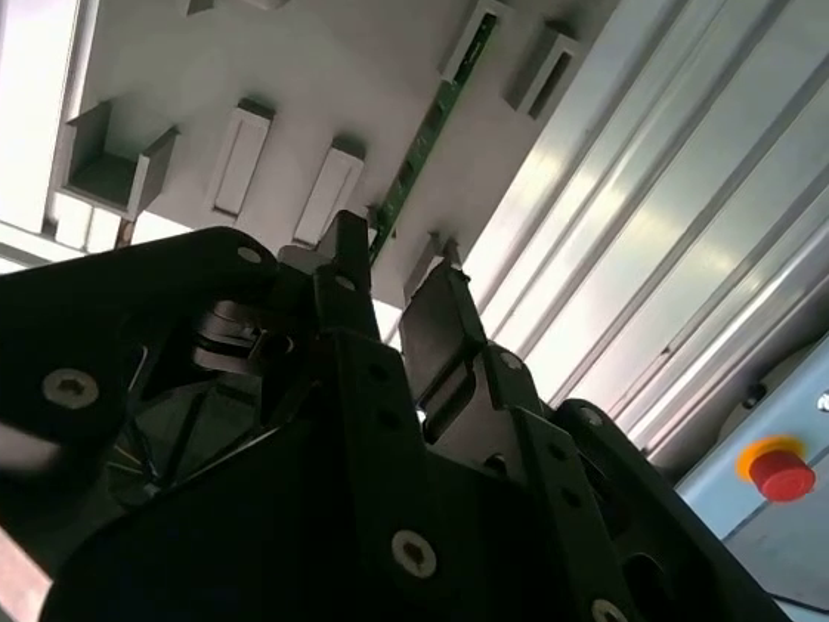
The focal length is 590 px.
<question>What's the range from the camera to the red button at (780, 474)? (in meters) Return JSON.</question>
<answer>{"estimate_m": 0.319}</answer>
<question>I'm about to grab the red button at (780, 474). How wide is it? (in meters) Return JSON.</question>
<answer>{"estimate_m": 0.028}</answer>
